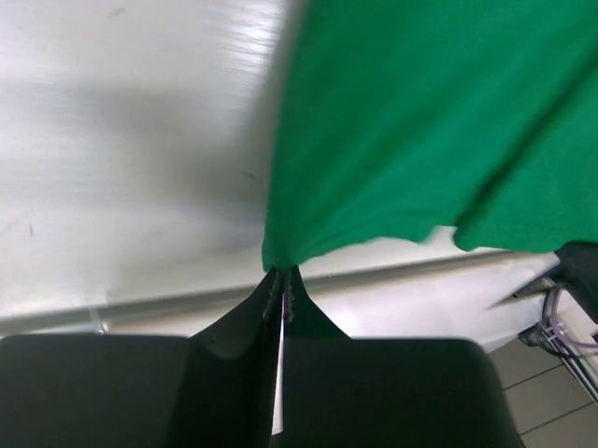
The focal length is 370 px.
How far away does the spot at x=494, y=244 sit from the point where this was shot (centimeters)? 23.3 cm
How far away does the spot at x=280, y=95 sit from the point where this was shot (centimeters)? 11.2 cm
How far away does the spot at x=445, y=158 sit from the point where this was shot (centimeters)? 15.9 cm
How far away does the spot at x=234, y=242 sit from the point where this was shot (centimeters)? 16.5 cm
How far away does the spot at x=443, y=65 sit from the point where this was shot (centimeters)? 12.1 cm
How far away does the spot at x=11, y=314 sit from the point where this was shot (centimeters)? 15.2 cm
